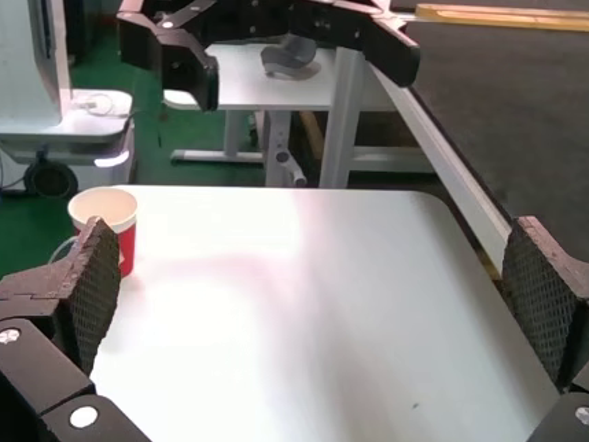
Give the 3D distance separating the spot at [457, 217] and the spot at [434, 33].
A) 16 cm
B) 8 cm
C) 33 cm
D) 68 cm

C)

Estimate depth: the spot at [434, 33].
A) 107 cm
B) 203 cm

A)

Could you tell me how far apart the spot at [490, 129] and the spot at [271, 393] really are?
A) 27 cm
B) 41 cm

B)

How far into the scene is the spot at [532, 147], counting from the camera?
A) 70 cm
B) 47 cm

A)

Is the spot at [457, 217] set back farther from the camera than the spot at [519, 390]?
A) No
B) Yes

B)

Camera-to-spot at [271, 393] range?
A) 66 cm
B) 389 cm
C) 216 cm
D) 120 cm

A)

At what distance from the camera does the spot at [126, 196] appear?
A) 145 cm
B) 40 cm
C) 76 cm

C)

